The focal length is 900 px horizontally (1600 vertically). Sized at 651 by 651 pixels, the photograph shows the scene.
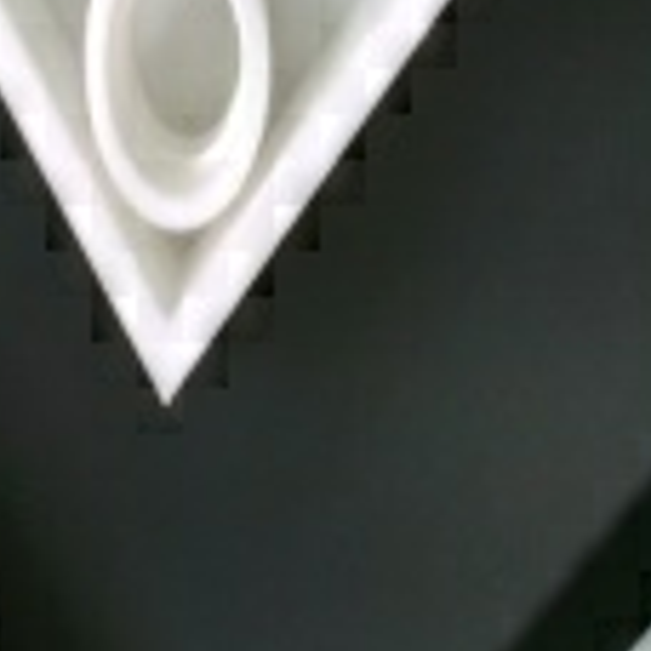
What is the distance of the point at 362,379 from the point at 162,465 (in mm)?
45

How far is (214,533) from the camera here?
0.201 m

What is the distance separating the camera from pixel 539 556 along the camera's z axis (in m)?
0.208

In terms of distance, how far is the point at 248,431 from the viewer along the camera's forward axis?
19.7 centimetres

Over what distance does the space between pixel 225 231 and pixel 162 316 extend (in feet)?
0.048

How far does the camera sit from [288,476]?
0.656 ft

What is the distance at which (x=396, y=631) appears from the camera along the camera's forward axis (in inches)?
8.22

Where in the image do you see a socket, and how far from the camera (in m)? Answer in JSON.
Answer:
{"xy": [179, 59], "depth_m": 0.180}

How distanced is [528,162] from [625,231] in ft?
0.076

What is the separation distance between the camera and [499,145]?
0.191 metres

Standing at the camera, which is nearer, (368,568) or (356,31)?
(356,31)

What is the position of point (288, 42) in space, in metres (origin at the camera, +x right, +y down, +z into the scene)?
(-0.008, -0.032, 0.182)

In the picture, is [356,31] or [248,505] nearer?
[356,31]

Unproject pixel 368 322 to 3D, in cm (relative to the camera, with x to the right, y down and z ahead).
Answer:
(0.9, 0.0, 19.5)

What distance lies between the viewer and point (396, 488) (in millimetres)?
203

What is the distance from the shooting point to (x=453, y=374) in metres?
0.199
